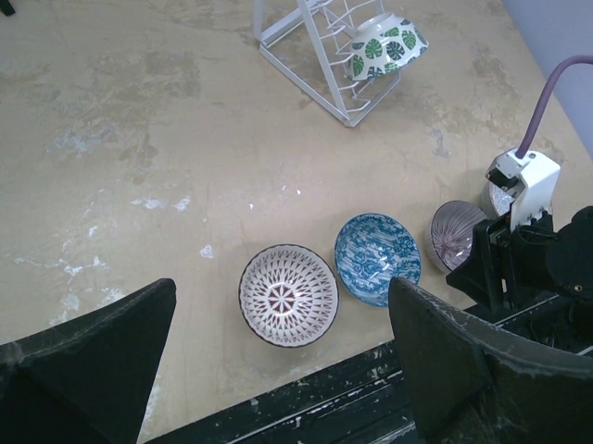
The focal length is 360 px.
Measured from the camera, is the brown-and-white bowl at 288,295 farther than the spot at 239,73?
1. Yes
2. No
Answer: 2
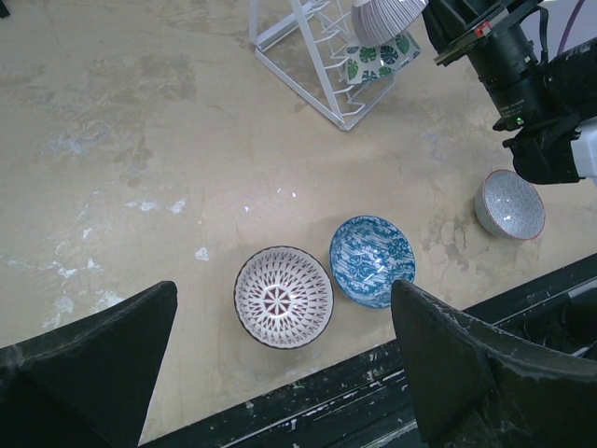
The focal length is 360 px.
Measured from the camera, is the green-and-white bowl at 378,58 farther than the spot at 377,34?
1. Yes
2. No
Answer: 1
